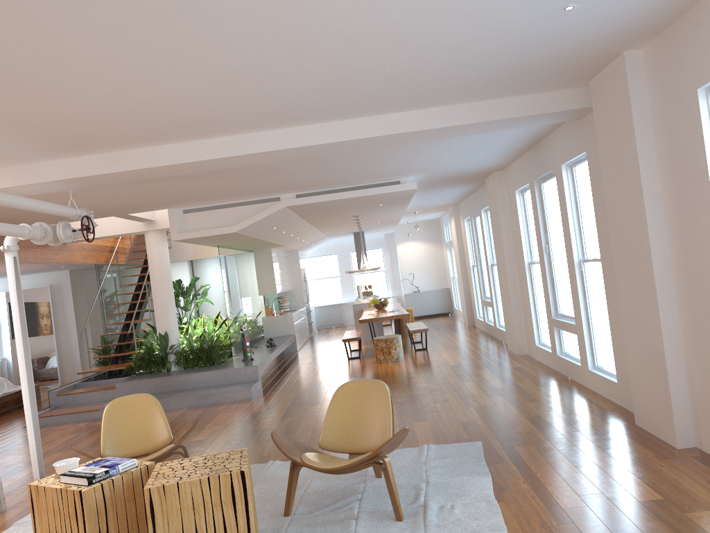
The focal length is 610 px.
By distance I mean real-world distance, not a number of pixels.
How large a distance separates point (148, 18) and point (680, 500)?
3.78 metres

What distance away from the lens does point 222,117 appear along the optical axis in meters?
4.64

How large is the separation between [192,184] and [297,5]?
4.20 metres

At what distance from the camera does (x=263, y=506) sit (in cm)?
422

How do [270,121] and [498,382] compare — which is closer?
[270,121]

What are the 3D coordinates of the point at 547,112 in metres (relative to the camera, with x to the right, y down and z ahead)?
(1.61, -1.29, 5.15)

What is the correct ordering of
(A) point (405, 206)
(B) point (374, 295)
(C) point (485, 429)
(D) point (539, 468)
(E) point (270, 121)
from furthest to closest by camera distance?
1. (B) point (374, 295)
2. (A) point (405, 206)
3. (C) point (485, 429)
4. (E) point (270, 121)
5. (D) point (539, 468)

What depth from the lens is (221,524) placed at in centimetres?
332

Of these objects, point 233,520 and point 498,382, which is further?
point 498,382

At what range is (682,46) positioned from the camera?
12.4 feet

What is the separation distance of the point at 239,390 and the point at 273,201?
2.61 metres

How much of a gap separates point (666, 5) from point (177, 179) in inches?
183

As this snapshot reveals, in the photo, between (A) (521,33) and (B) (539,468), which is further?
(B) (539,468)

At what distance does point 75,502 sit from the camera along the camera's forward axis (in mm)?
3406

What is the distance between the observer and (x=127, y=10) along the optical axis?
2.74 metres

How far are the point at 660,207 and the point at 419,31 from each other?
216 cm

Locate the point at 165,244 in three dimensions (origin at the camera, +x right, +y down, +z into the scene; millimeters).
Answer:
(-2980, -343, 9662)

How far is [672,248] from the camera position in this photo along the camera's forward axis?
4236mm

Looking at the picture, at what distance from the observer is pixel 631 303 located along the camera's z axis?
4746 mm

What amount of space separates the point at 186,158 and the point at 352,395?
247 cm

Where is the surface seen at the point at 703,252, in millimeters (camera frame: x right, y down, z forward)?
(2184, -85, 3854)

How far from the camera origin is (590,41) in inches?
157

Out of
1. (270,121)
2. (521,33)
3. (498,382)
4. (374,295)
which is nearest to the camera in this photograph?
(521,33)
